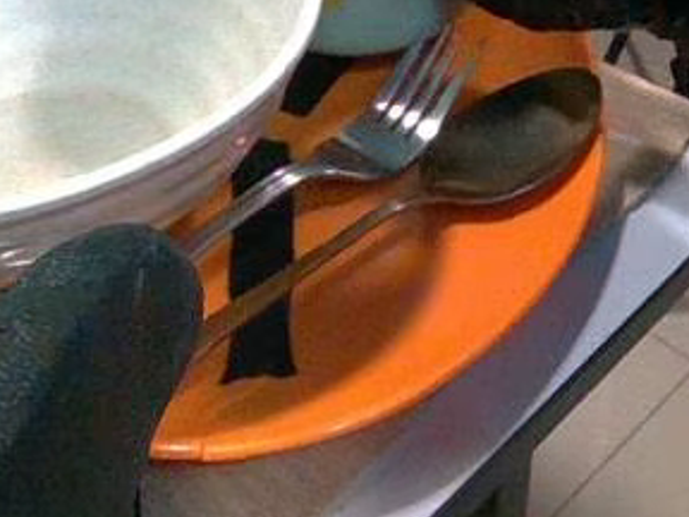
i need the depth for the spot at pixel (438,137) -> 273 millimeters
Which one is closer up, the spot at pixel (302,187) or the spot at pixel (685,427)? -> the spot at pixel (302,187)
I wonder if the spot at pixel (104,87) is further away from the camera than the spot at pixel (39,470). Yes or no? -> yes
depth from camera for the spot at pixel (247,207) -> 262 millimeters
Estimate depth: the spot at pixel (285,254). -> 256 millimeters
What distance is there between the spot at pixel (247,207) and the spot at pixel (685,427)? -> 800 millimeters
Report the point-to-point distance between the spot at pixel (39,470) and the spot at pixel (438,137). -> 215 millimeters
